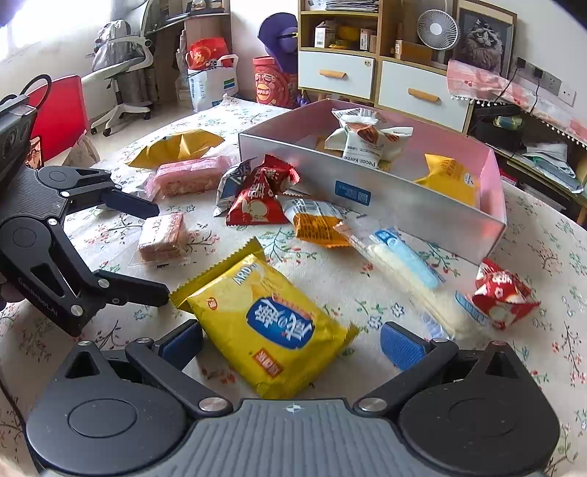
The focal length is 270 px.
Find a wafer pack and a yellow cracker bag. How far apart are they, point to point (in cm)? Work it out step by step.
Wafer pack: pixel (161, 236), depth ~ 18.8 cm
Yellow cracker bag: pixel (268, 322), depth ~ 13.1 cm
Offset in the image plane ~ 10.0 cm
Depth offset = 18.8 - 13.1 = 5.7 cm
Straight-line distance = sqrt(offset in the image plane**2 + depth offset**2) = sqrt(10.0**2 + 5.7**2) = 11.5 cm
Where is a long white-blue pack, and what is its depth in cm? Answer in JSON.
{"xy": [403, 271], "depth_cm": 15.3}
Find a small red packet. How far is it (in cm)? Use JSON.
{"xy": [500, 297], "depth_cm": 13.1}
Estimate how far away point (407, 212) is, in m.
0.200
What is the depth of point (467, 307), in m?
0.136
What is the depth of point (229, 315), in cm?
13.4
